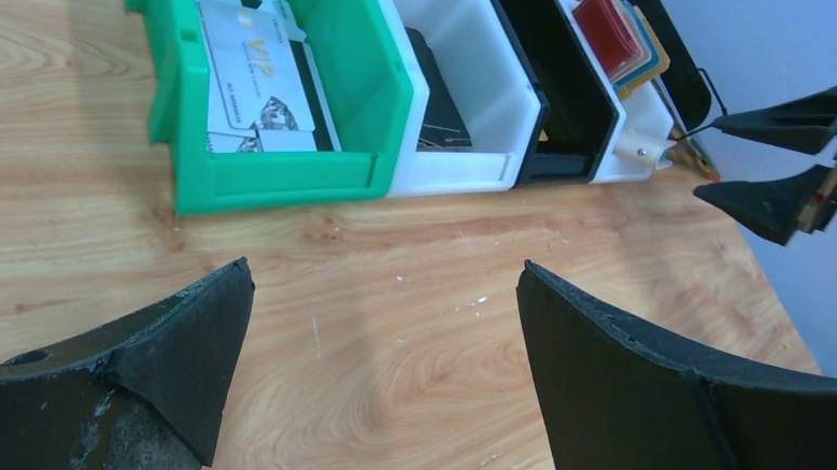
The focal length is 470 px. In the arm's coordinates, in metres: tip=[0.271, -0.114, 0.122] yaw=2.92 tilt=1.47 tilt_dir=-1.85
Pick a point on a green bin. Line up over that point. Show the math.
Green bin: at (227, 180)
Where the gripper would land: (269, 354)
Gap right in the picture: about -0.045 m
Gap up in the picture: about 0.064 m
Picture right, in the arm's axes = (cos(yaw), sin(yaw)) = (cos(2.92), sin(2.92)) = (-0.976, 0.220)
Picture up, in the arm's axes = (-sin(yaw), cos(yaw)) = (-0.220, -0.976)
Move = gap right * picture right + gap up * picture up = -0.045 * (-0.976, 0.220) + 0.064 * (-0.220, -0.976) = (0.030, -0.072) m
New position = tip + move = (0.271, -0.114) + (0.030, -0.072) = (0.301, -0.186) m
Length of the move = sqrt(0.030^2 + (-0.072)^2) = 0.078 m
Already lined up (within 0.02 m)? 0.078 >= 0.02, so no
